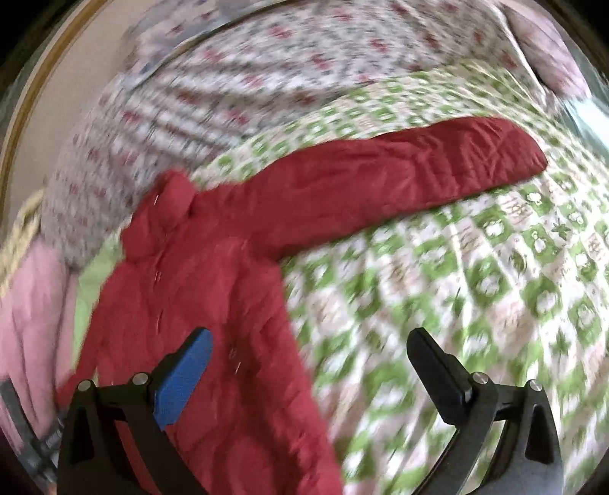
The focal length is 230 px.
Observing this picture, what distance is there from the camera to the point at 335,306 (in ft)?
0.82

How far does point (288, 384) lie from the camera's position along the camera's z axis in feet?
0.67

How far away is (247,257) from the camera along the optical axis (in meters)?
0.32

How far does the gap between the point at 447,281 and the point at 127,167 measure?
2.040 feet

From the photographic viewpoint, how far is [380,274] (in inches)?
9.52

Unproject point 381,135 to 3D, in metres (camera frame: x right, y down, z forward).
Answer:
(0.117, -0.201, 0.328)

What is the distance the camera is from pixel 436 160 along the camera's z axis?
26.5cm

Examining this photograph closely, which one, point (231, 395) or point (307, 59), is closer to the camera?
point (231, 395)

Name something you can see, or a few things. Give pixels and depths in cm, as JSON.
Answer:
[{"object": "green-and-white patterned sheet", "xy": [476, 267], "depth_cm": 19.6}, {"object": "jacket", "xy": [213, 267], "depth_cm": 32.5}]

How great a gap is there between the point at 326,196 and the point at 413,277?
0.489 ft

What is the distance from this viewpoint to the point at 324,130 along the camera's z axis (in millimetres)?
395

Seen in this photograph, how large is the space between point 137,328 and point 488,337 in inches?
16.57

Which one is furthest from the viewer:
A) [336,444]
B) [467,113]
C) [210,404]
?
[467,113]

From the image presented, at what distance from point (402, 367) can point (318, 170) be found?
268mm

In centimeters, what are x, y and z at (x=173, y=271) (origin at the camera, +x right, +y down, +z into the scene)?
(-22.0, 1.9, 33.5)

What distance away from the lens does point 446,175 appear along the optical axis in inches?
9.91

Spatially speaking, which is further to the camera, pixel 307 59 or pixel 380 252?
pixel 307 59

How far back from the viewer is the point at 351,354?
0.22m
